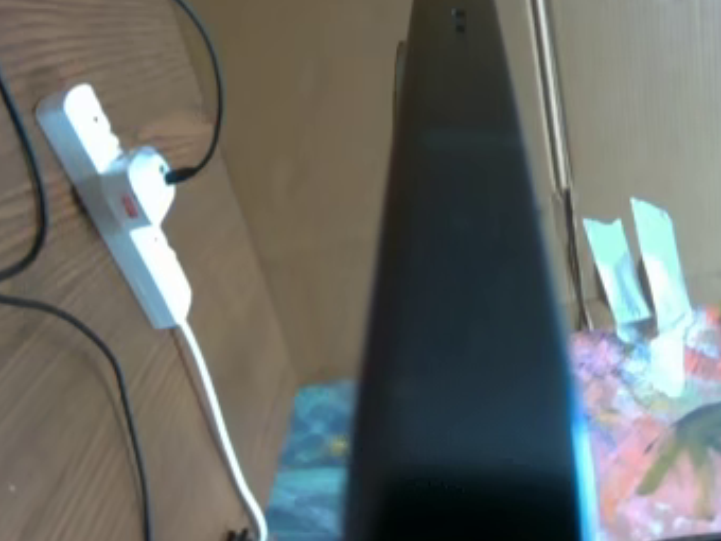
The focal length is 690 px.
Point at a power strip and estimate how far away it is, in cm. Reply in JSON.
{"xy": [126, 192], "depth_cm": 51.7}
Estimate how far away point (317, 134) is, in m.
0.918
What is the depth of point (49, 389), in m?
0.442
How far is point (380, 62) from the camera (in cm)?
87.9
